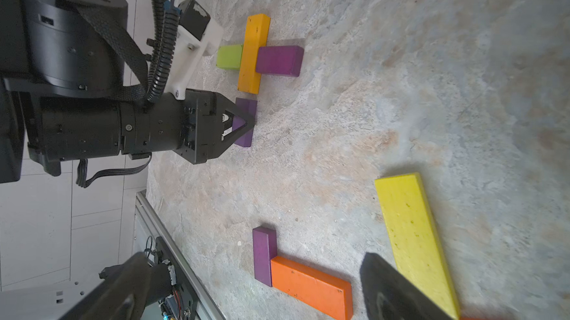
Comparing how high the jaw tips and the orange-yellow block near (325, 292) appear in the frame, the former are higher.
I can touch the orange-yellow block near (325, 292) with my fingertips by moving 6.7cm right, 12.8cm down and 6.3cm forward.
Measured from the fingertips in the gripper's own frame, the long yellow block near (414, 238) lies 11.5cm right, 4.3cm down and 4.9cm forward.
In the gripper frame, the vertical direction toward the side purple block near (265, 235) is down.
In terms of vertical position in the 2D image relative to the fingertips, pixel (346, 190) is further up.
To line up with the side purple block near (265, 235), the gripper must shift right.
